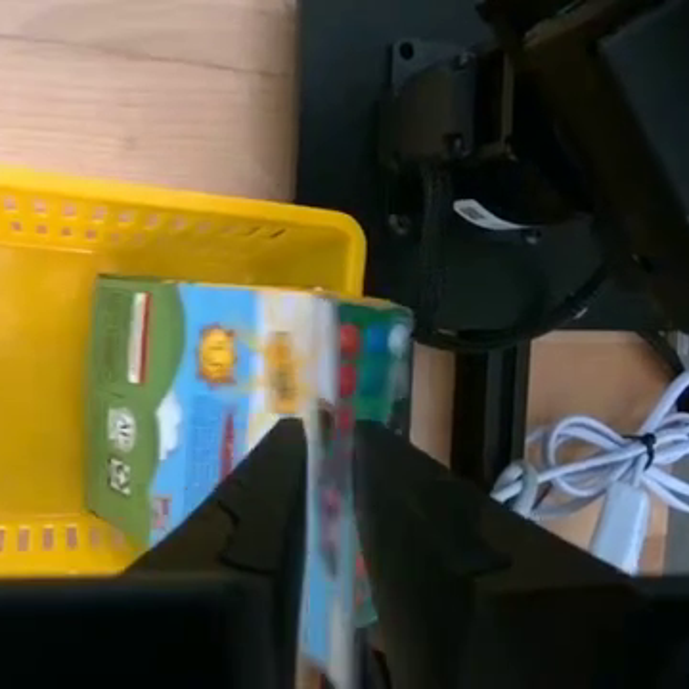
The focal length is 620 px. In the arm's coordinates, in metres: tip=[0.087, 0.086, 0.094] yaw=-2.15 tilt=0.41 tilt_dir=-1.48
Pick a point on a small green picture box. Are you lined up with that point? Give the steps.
Small green picture box: at (224, 410)
Where the gripper would land: (209, 365)
Offset right in the picture ≈ -0.014 m (measured parallel to the ground, though from here the point appears right of the landing spot)
Offset up in the picture ≈ 0.002 m
Picture right, in the arm's axes = (cos(yaw), sin(yaw)) = (cos(-2.15), sin(-2.15)) = (-0.547, -0.837)
Picture up, in the arm's axes = (-sin(yaw), cos(yaw)) = (0.837, -0.547)
Move = offset right * picture right + offset up * picture up = -0.014 * (-0.547, -0.837) + 0.002 * (0.837, -0.547) = (0.009, 0.011) m
Target = tip + move = (0.087, 0.086) + (0.009, 0.011) = (0.096, 0.097) m
Length of the move = sqrt(0.009^2 + 0.011^2) = 0.014 m
Lined up (within 0.02 m)? 0.014 < 0.02, so yes
